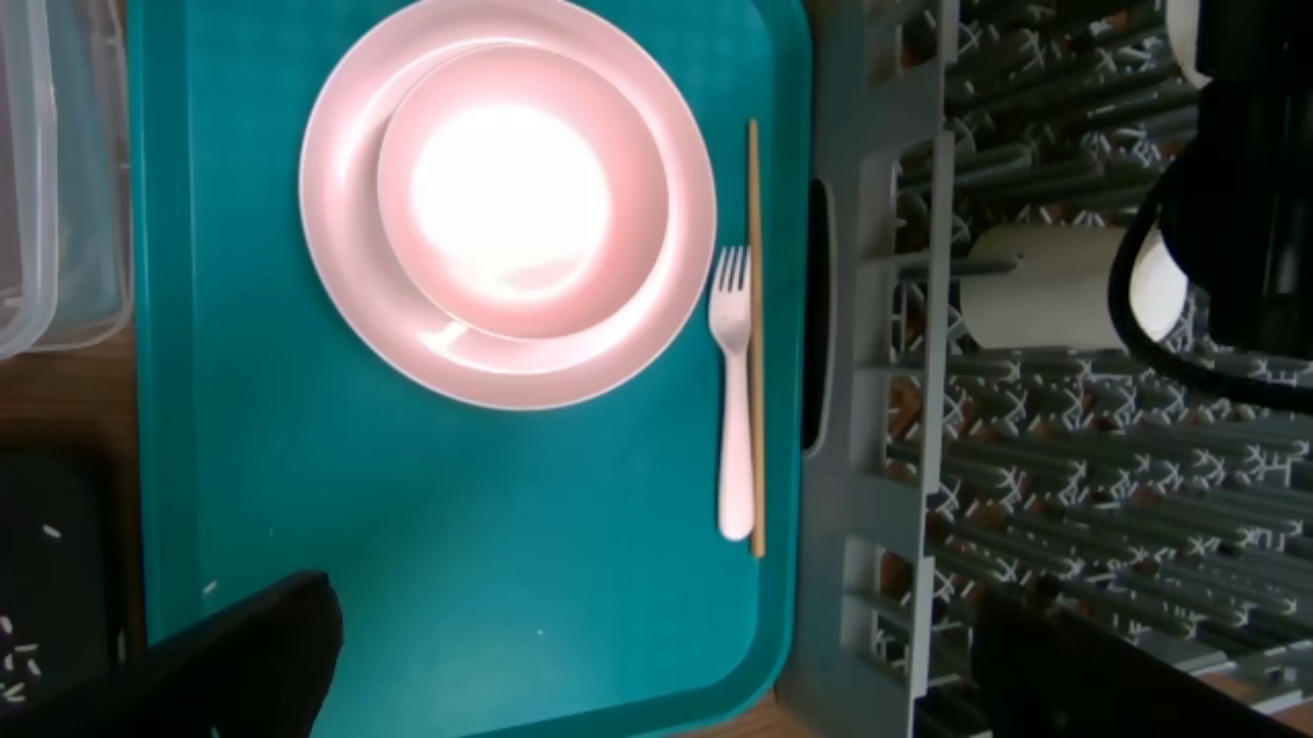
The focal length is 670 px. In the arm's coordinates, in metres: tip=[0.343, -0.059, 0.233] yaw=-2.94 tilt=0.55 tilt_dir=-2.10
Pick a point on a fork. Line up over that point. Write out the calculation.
Fork: at (735, 413)
Where the gripper would land: (463, 414)
Offset right in the image ≈ 0.142 m
Offset up in the image ≈ -0.004 m
Image right, in the arm's axes = (cos(yaw), sin(yaw)) = (cos(-2.94), sin(-2.94)) = (-0.980, -0.200)
Image up, in the arm's axes = (-sin(yaw), cos(yaw)) = (0.200, -0.980)
Move = offset right · image right + offset up · image up = 0.142 · (-0.980, -0.200) + (-0.004) · (0.200, -0.980) = (-0.140, -0.024) m
New position = tip + move = (0.343, -0.059) + (-0.140, -0.024) = (0.203, -0.083) m
Distance to move = √((-0.140)² + (-0.024)²) = 0.142 m
Lined up already (within 0.02 m)? 0.142 ≥ 0.02, so no
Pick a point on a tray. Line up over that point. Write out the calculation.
Tray: at (657, 687)
Where the gripper would land: (463, 414)
Offset right in the image ≈ 0.102 m
Offset up in the image ≈ -0.155 m
Image right, in the arm's axes = (cos(yaw), sin(yaw)) = (cos(-2.94), sin(-2.94)) = (-0.980, -0.200)
Image up, in the arm's axes = (-sin(yaw), cos(yaw)) = (0.200, -0.980)
Move = offset right · image right + offset up · image up = 0.102 · (-0.980, -0.200) + (-0.155) · (0.200, -0.980) = (-0.131, 0.132) m
New position = tip + move = (0.343, -0.059) + (-0.131, 0.132) = (0.212, 0.073) m
Distance to move = √((-0.131)² + 0.132²) = 0.186 m
Lined up already (within 0.02 m)? 0.186 ≥ 0.02, so no
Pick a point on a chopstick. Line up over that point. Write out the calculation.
Chopstick: at (753, 247)
Where the gripper would land: (463, 414)
Offset right in the image ≈ 0.154 m
Offset up in the image ≈ 0.087 m
Image right, in the arm's axes = (cos(yaw), sin(yaw)) = (cos(-2.94), sin(-2.94)) = (-0.980, -0.200)
Image up, in the arm's axes = (-sin(yaw), cos(yaw)) = (0.200, -0.980)
Move = offset right · image right + offset up · image up = 0.154 · (-0.980, -0.200) + 0.087 · (0.200, -0.980) = (-0.134, -0.116) m
New position = tip + move = (0.343, -0.059) + (-0.134, -0.116) = (0.209, -0.175) m
Distance to move = √((-0.134)² + (-0.116)²) = 0.177 m
Lined up already (within 0.02 m)? 0.177 ≥ 0.02, so no
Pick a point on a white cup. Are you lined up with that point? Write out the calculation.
White cup: at (1037, 290)
Where the gripper would land: (463, 414)
Offset right in the image ≈ 0.278 m
Offset up in the image ≈ 0.064 m
Image right, in the arm's axes = (cos(yaw), sin(yaw)) = (cos(-2.94), sin(-2.94)) = (-0.980, -0.200)
Image up, in the arm's axes = (-sin(yaw), cos(yaw)) = (0.200, -0.980)
Move = offset right · image right + offset up · image up = 0.278 · (-0.980, -0.200) + 0.064 · (0.200, -0.980) = (-0.260, -0.118) m
New position = tip + move = (0.343, -0.059) + (-0.260, -0.118) = (0.083, -0.177) m
Distance to move = √((-0.260)² + (-0.118)²) = 0.286 m
Lined up (within 0.02 m)? 0.286 ≥ 0.02, so no
